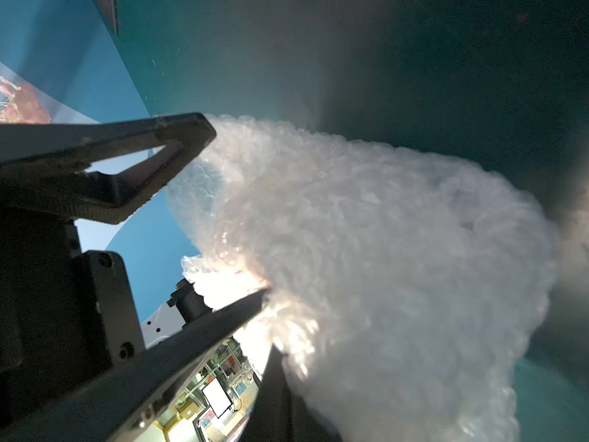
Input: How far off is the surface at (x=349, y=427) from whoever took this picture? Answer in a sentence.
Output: The picture puts the surface at (x=349, y=427) at a depth of 2.5 inches.
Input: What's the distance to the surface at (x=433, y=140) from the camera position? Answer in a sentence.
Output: The range from the camera to the surface at (x=433, y=140) is 4.0 inches.
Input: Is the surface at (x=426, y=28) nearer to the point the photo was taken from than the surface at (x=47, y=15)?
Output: Yes.
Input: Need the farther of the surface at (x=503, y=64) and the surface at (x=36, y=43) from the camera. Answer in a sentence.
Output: Comparing the surface at (x=503, y=64) with the surface at (x=36, y=43), the object at greater depth is the surface at (x=36, y=43).
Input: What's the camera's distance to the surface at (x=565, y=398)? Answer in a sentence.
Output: The distance from the camera to the surface at (x=565, y=398) is 4.7 inches.
